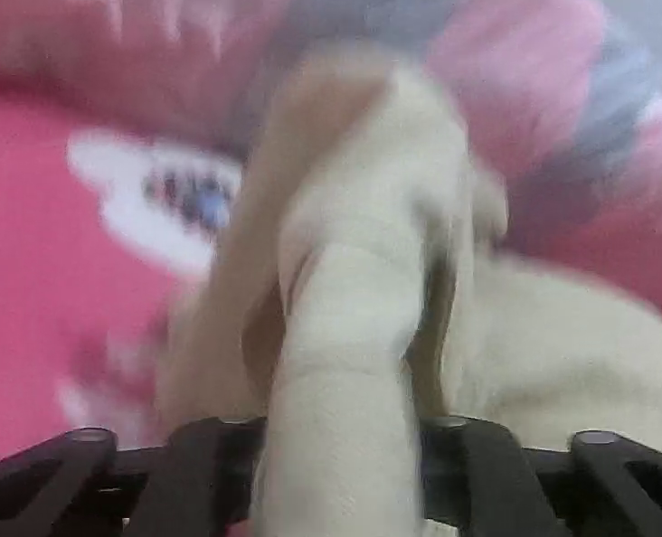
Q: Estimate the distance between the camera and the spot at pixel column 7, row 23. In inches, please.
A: 17.5 in
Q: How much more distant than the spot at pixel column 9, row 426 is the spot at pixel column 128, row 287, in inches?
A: 5.3 in
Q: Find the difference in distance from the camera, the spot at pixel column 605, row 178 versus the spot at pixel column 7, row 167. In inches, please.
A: 7.7 in
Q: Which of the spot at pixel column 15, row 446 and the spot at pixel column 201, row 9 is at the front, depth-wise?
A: the spot at pixel column 15, row 446
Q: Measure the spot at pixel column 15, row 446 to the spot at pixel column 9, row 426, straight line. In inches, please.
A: 0.4 in
